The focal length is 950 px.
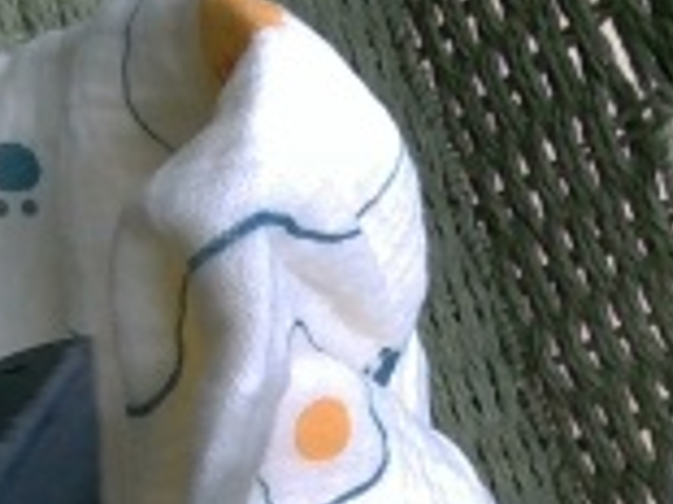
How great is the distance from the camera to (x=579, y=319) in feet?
0.819

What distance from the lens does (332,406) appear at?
5.66 inches

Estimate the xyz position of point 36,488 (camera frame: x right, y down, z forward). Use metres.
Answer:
(-0.026, 0.020, 0.079)

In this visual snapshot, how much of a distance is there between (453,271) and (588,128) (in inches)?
2.09

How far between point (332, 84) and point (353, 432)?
0.179 ft

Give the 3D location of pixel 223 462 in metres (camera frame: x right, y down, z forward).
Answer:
(-0.015, 0.027, 0.120)

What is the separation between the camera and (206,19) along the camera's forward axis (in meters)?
0.134

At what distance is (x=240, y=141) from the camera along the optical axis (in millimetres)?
118

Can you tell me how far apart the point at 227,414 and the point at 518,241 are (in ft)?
0.525

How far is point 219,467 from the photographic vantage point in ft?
0.391

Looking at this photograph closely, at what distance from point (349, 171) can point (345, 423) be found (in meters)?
0.042

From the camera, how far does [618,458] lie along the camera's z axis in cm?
24.4

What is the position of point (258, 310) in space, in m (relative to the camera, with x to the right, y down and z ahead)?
(-0.010, 0.008, 0.121)

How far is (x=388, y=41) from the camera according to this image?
0.962 feet

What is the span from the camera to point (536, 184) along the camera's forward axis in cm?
25.8

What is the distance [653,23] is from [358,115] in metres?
0.126

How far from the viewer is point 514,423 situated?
0.257m

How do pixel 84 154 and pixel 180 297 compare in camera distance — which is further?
pixel 84 154

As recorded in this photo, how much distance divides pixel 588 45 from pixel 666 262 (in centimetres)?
5.7
